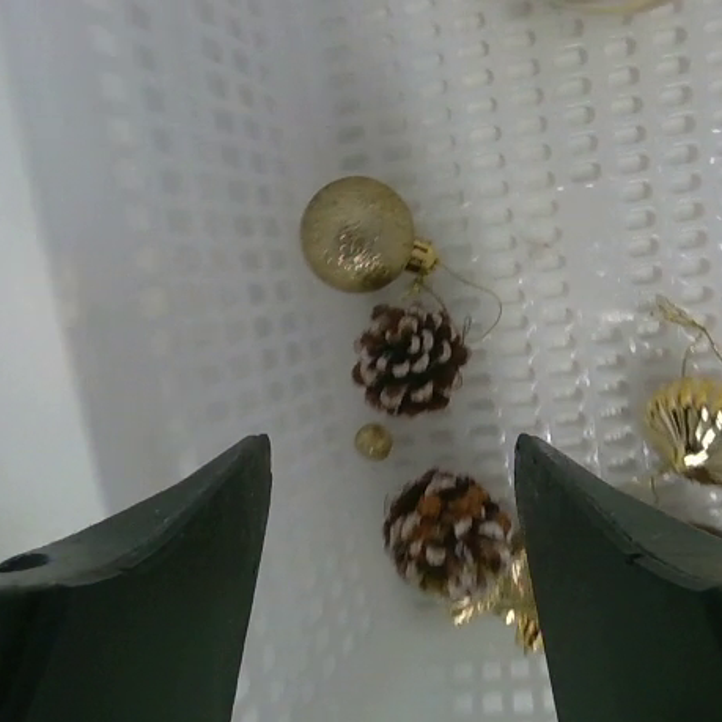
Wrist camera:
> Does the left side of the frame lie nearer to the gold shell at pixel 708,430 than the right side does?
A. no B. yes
A.
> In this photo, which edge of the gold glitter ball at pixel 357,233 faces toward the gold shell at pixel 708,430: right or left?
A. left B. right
B.
